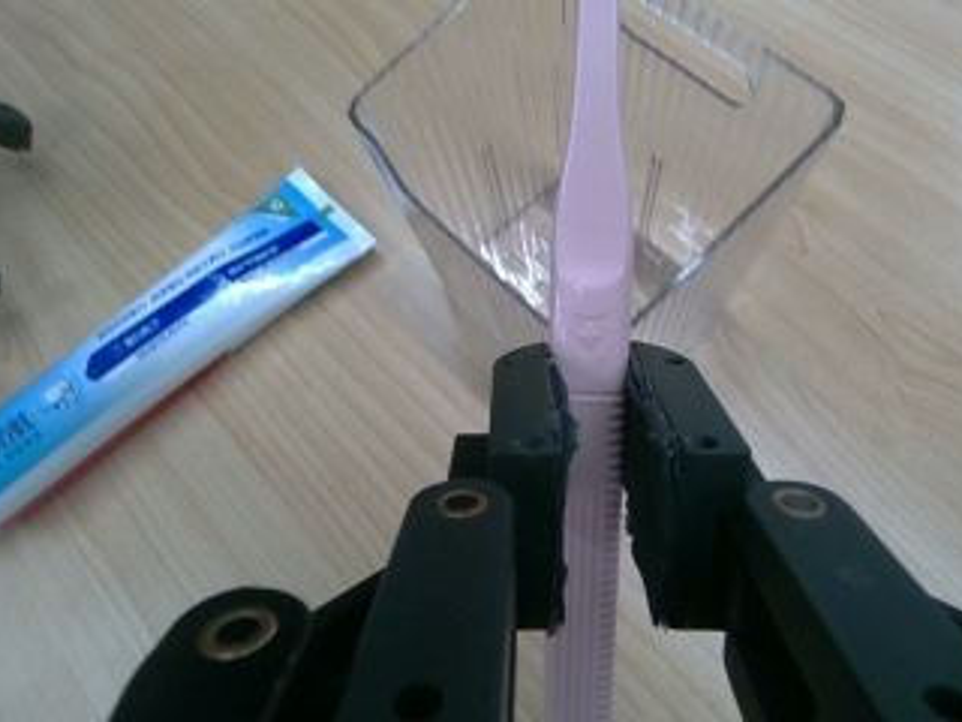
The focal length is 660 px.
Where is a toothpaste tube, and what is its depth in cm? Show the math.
Location: (136, 353)
Edge pixels: (91, 337), (145, 409)
Size in the image = √((145 − 91)² + (409 − 337)²) = 90 px
Real size ≈ 3.5 cm
Depth = focal length × real size / size in the image = 660 × 3.5 / 90 = 25.7 cm
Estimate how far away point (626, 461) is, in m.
0.09
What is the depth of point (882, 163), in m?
0.29
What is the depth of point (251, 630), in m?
0.06
